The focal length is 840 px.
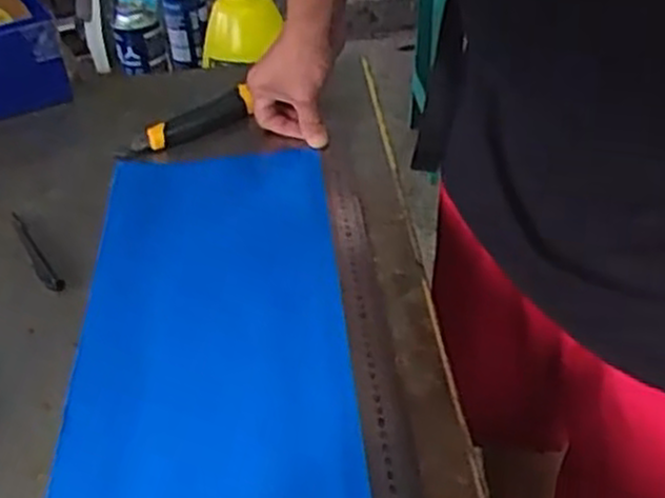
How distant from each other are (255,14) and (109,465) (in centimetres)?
73.1

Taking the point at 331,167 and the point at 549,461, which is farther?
the point at 549,461

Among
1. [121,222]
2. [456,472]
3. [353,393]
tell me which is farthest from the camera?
[121,222]

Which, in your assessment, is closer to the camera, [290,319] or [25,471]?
[25,471]

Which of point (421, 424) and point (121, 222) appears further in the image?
point (121, 222)

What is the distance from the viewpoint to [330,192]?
0.734m

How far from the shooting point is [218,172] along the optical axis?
0.818m

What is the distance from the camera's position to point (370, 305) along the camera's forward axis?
61.6cm

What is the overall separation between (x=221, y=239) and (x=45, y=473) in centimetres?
26.3

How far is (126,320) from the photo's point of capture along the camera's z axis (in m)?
0.623

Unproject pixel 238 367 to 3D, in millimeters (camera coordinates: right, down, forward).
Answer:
(-66, 83, 586)

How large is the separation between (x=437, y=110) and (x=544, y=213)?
0.451 ft

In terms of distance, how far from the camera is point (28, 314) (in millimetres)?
639

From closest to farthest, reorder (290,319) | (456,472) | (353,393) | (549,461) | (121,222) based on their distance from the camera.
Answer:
(456,472) < (353,393) < (290,319) < (121,222) < (549,461)

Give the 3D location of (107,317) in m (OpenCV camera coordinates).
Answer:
(-0.167, 0.051, 0.625)

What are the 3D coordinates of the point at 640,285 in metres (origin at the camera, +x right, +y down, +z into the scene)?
(0.202, 0.024, 0.554)

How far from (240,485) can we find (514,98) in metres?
0.325

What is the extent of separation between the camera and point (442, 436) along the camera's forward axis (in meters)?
0.518

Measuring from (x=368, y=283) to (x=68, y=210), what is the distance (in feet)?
1.000

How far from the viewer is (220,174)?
815 millimetres

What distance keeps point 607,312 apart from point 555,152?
0.379 ft

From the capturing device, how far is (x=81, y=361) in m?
0.581

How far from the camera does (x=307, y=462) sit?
1.677 ft
